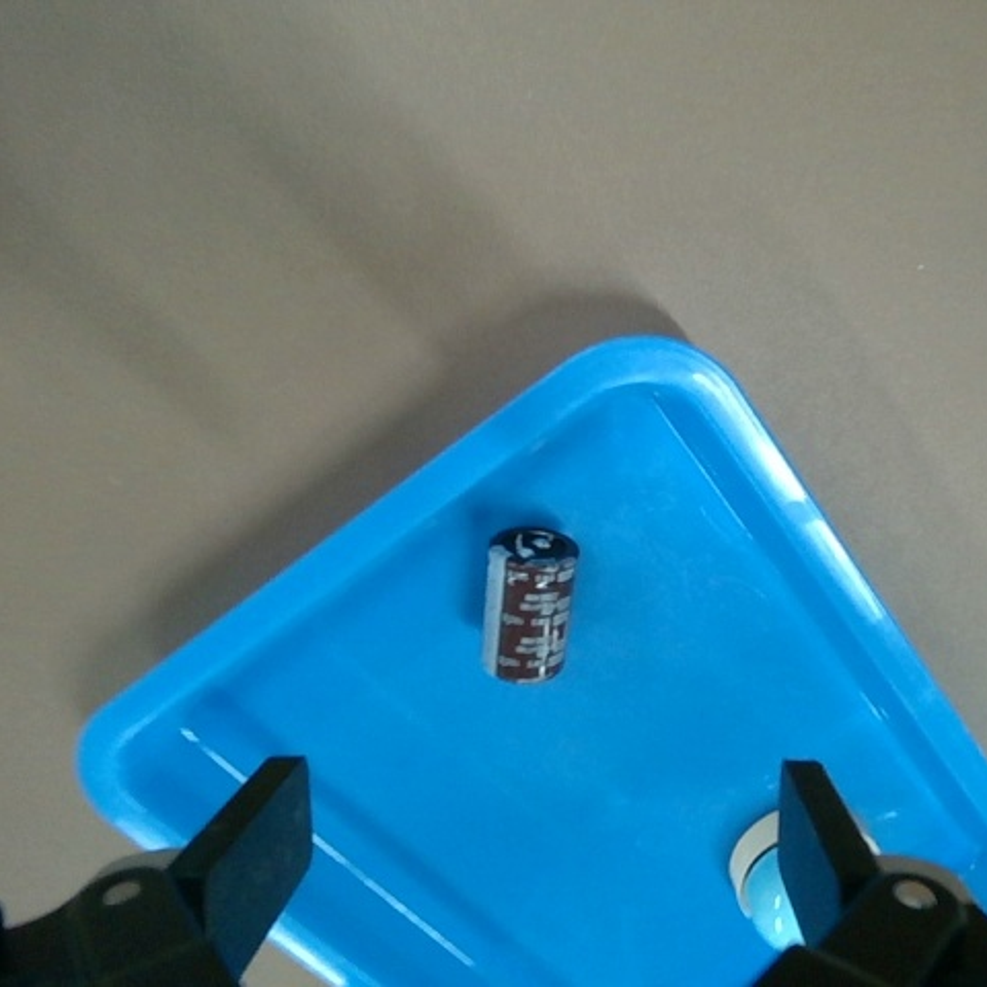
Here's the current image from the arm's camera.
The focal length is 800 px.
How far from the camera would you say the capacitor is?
about 10.0 inches

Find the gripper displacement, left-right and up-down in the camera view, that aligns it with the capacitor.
left 0.4 inches, then up 1.4 inches

